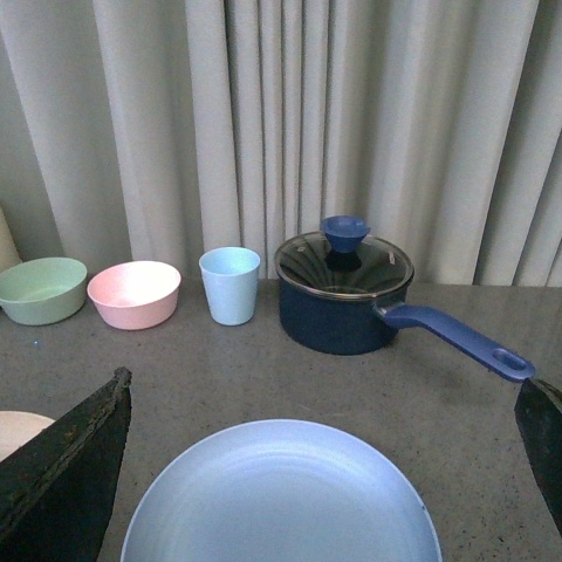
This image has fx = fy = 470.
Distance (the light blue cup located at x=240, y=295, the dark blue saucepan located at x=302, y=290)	9 centimeters
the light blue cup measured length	10 centimeters
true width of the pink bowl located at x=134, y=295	11 centimeters
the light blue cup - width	7 centimeters
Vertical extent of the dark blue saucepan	13 centimeters
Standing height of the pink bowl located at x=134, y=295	5 centimeters
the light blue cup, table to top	8 centimeters
